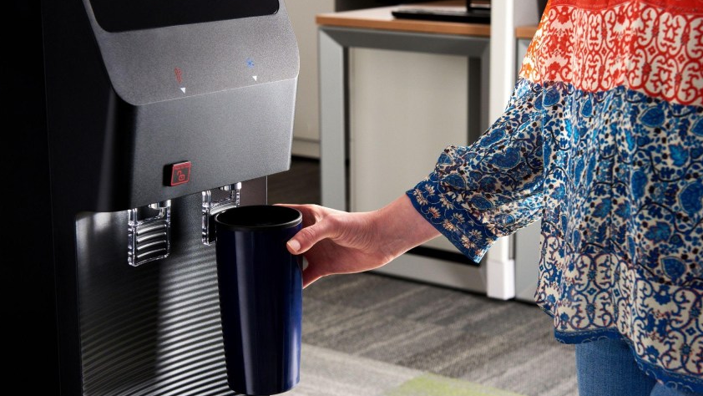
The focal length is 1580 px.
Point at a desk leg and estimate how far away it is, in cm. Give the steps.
Pixel: (332, 119)
Edges: (325, 31), (334, 207)
Apparent span = √((334 - 325)² + (207 - 31)²) = 176 px
Real span ≈ 47.9 cm
Depth = focal length × real span / apparent span = 1580 × 47.9 / 176 = 430.0 cm
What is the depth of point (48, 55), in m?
2.162
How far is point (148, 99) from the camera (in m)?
2.165
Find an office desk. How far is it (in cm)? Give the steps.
Pixel: (339, 111)
Edges: (380, 9), (431, 281)
Apparent span = √((431 - 380)² + (281 - 9)²) = 277 px
Real span ≈ 73.3 cm
Depth = focal length × real span / apparent span = 1580 × 73.3 / 277 = 418.1 cm
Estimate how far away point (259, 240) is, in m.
2.215
